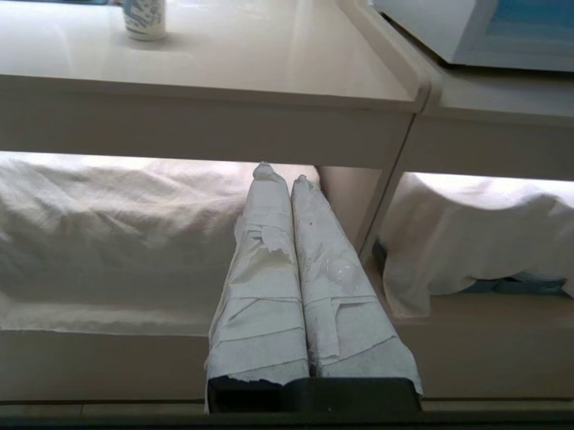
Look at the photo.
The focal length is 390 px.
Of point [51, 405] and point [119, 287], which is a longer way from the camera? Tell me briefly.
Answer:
Looks like point [51, 405].
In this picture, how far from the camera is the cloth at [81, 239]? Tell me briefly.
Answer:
71.1 cm, roughly.
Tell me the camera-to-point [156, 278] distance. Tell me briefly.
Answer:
75.2 cm.
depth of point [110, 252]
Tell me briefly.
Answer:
Close to 72.6 cm.
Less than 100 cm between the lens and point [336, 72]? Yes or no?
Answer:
Yes
